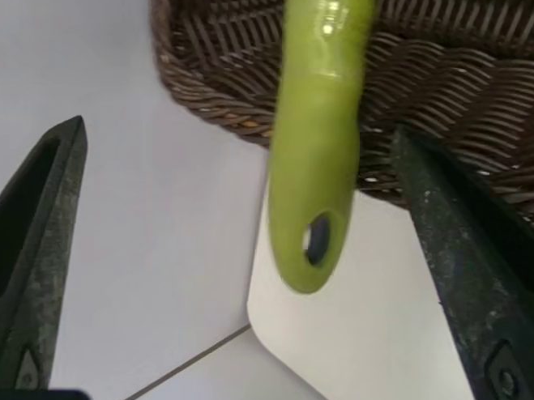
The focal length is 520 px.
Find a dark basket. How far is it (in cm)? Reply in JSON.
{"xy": [496, 64], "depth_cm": 21.4}
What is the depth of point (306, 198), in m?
0.180
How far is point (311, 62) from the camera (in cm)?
17.8
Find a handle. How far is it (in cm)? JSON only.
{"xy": [322, 104], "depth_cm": 17.7}
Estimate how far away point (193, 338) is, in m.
0.382
